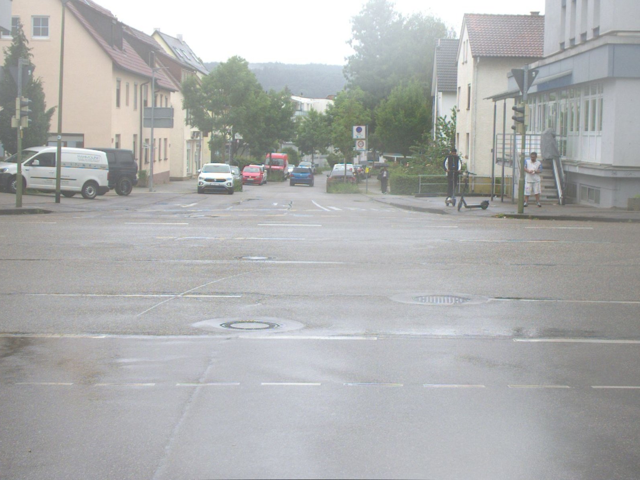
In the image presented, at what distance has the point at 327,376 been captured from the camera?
1234 cm

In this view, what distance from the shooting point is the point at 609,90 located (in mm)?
42820

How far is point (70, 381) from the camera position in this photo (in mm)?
12077

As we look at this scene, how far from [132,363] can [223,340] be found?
1.99 m

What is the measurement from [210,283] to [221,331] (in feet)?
14.6

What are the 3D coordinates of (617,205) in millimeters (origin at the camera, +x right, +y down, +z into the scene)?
(8900, -1020, 41161)

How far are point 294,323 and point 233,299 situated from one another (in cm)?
238

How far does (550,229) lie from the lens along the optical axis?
3029 cm

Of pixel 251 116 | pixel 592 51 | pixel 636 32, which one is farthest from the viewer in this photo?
pixel 251 116

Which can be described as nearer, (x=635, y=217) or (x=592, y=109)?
(x=635, y=217)

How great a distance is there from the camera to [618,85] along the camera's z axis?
4123 cm

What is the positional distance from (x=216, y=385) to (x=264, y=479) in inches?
155

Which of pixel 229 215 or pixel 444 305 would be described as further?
pixel 229 215

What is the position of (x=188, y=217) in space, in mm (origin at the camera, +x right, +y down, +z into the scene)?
(-3268, -558, 33907)

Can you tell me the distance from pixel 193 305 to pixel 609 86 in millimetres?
27827

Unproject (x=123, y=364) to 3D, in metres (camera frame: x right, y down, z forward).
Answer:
(-1.88, 1.18, 13.11)

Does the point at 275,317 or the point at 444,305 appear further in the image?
the point at 444,305

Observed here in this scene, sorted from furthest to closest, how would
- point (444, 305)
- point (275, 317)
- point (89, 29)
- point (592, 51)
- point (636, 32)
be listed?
point (89, 29) → point (592, 51) → point (636, 32) → point (444, 305) → point (275, 317)

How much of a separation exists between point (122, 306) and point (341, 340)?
150 inches

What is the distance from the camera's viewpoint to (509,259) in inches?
941

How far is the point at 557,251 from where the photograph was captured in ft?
83.5

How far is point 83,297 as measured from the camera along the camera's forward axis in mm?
18568

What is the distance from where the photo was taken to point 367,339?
15.2 metres
